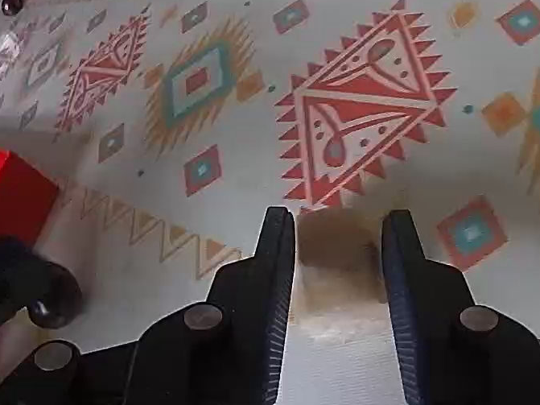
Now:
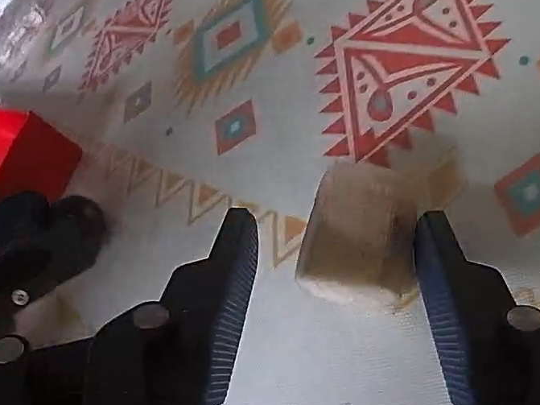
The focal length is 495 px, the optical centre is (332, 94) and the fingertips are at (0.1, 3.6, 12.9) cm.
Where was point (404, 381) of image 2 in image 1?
[358, 403]
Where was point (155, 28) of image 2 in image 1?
[127, 70]
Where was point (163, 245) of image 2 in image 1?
[138, 282]
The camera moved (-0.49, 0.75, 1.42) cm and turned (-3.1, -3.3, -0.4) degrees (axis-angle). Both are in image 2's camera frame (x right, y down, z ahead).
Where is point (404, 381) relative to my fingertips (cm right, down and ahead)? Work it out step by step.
Same point in image 1: (358, 403)
Lens distortion: too large to triangulate
Depth ≈ 11.1 cm
Right of the camera ≈ 1.9 cm
Down from the camera ≈ 7.4 cm
Offset = (right, down, depth) − fingertips = (1.9, 7.4, 11.1) − (0.1, 3.6, 12.9) = (1.8, 3.8, -1.8) cm
Between the fingers? no
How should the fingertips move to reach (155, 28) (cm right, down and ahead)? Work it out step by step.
Same point in image 1: (127, 70)
Lens distortion: too large to triangulate
Depth ≈ 26.9 cm
Right of the camera ≈ -10.1 cm
Down from the camera ≈ -3.8 cm
Offset = (right, down, depth) − fingertips = (-10.1, -3.8, 26.9) − (0.1, 3.6, 12.9) = (-10.2, -7.4, 14.0) cm
Between the fingers? no
